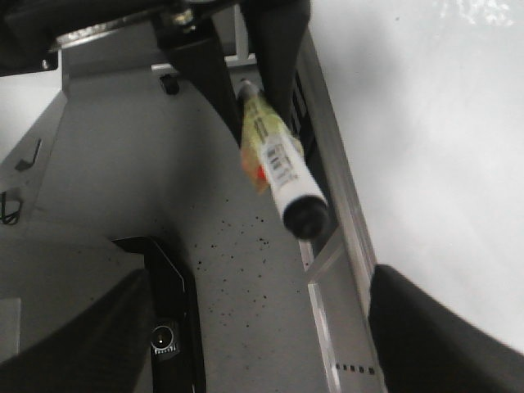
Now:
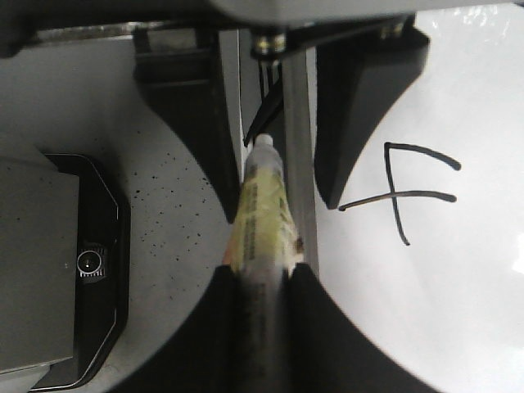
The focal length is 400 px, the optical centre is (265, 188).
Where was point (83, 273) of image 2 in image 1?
[157, 350]
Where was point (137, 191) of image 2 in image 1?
[199, 262]
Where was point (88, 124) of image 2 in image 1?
[148, 207]
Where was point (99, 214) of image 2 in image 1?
[166, 288]
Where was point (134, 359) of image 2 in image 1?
out of view
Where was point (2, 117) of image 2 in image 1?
[73, 215]
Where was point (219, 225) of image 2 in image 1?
[282, 284]
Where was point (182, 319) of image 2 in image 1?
[262, 390]
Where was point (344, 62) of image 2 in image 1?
moved
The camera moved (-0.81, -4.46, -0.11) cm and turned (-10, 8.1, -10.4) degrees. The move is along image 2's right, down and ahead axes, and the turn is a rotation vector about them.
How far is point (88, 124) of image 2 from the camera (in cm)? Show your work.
Match in image 1: (148, 207)
Lens distortion: small
Without the rotation = (148, 207) rotated by (10, -8.1, 10.4) degrees = (87, 108)
Shift in y = 108 − 124 = -16 px
Pixels from centre = 108 − 188 = -80 px
Depth = (focal length × move down − pixels from centre × move ahead) ÷ shift = (400 × (-4.46) − (-80) × (-0.11)) ÷ (-16) = (-1784 − 8.8) ÷ (-16) = -1792.8 ÷ (-16) = 112.0 cm
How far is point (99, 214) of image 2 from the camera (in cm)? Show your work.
Match in image 1: (166, 288)
Lens distortion: small
Without the rotation = (166, 288) rotated by (10, -8.1, 10.4) degrees = (96, 195)
Shift in y = 195 − 214 = -19 px
Pixels from centre = 195 − 188 = 7 px
Depth = (focal length × move down − pixels from centre × move ahead) ÷ shift = (400 × (-4.46) − 7 × (-0.11)) ÷ (-19) = (-1784 − (-0.77)) ÷ (-19) = -1783.23 ÷ (-19) = 93.9 cm
